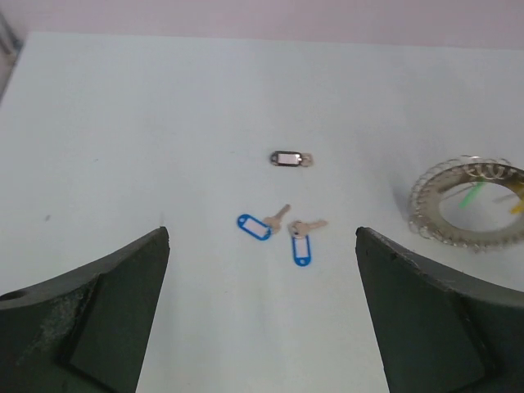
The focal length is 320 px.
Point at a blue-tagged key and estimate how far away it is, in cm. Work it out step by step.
Pixel: (260, 231)
Opposite edges: (238, 218), (270, 236)
Size in the image = √((270 - 238)² + (236 - 218)²) = 37 px
Actual size ≈ 4.7 cm
Distance from the camera = focal length · actual size / size in the image = 320 · 4.7 / 37 = 40.6 cm
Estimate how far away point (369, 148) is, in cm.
51.5
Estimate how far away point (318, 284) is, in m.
0.39
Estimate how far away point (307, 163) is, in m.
0.48
